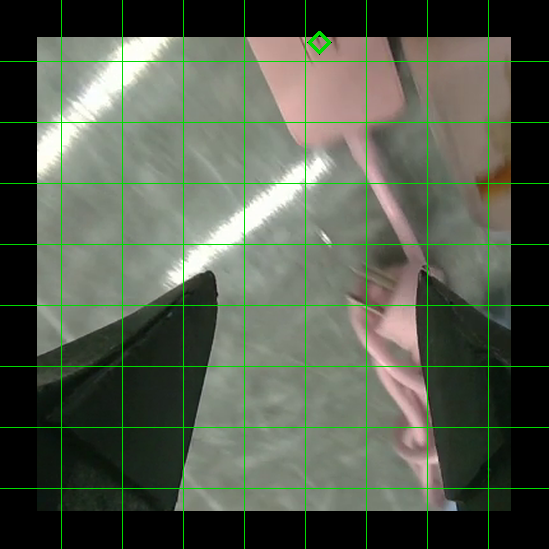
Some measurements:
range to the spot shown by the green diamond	6.6 in
